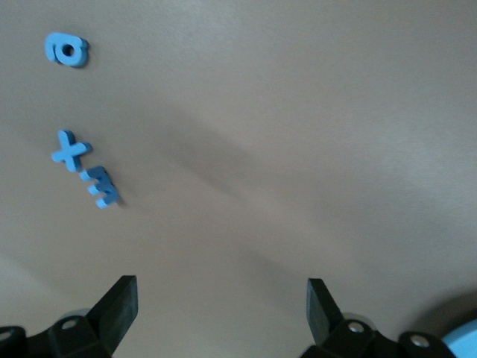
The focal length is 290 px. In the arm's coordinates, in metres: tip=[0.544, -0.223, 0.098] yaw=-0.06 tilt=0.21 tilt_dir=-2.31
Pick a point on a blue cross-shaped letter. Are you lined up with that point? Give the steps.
Blue cross-shaped letter: at (71, 149)
Going straight down, the gripper lands at: (244, 221)
Gap right in the image: about -0.157 m
Gap up in the image: about 0.068 m
Image right, in the arm's axes = (cos(yaw), sin(yaw)) = (cos(-0.06), sin(-0.06)) = (0.998, -0.060)
Image up, in the arm's axes = (-sin(yaw), cos(yaw)) = (0.060, 0.998)
Move = gap right * image right + gap up * image up = -0.157 * (0.998, -0.060) + 0.068 * (0.060, 0.998) = (-0.153, 0.077) m
Target = tip + move = (0.544, -0.223) + (-0.153, 0.077) = (0.391, -0.146) m
Length of the move = sqrt((-0.153)^2 + 0.077^2) = 0.171 m
Lined up (within 0.02 m)? 0.171 >= 0.02, so no
